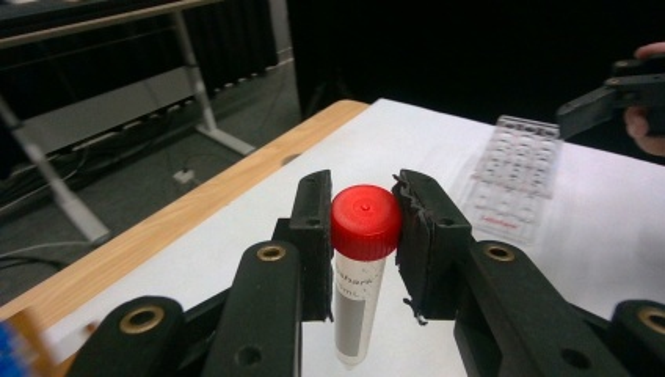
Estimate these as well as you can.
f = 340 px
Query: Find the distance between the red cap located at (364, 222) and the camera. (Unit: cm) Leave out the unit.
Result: 8.9
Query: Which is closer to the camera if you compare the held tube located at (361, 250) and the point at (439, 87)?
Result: held tube located at (361, 250)
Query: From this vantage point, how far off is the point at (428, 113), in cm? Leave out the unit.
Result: 64.0
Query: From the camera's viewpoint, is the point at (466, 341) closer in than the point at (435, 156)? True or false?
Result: True
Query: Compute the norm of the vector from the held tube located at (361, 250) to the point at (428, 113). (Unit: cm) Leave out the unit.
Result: 59.9
